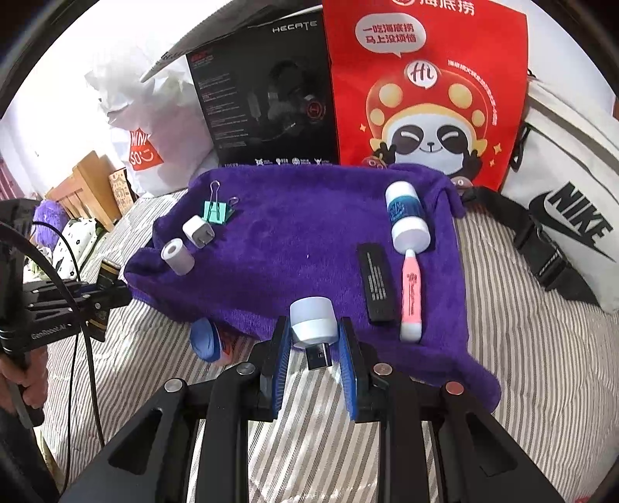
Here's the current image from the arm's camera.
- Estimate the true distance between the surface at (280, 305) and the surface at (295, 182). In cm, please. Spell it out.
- Seventeen centimetres
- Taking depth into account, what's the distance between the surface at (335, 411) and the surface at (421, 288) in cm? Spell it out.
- Twelve centimetres
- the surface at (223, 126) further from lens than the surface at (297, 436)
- Yes
